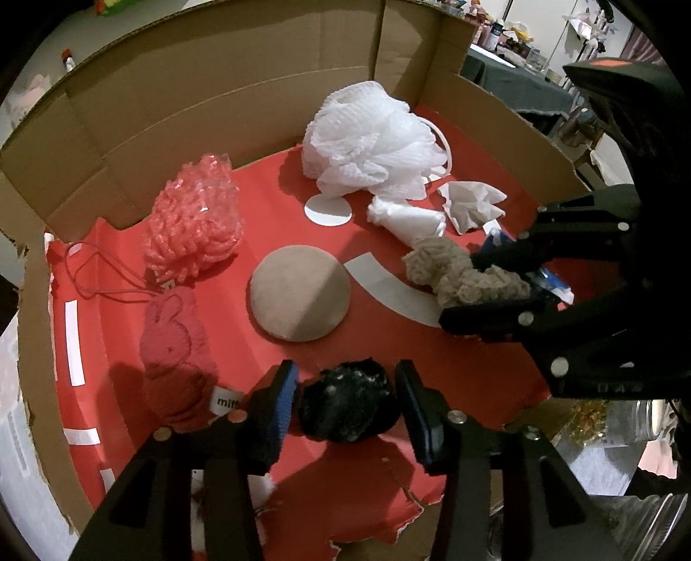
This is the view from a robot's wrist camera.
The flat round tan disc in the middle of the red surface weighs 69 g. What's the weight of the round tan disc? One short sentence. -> The round tan disc weighs 69 g.
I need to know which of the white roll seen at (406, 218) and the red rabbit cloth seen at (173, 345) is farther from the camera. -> the white roll
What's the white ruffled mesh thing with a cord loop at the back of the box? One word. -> Loofah
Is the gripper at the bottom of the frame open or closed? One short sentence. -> The gripper at the bottom is open.
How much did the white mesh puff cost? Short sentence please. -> I can't tell its price from the photo.
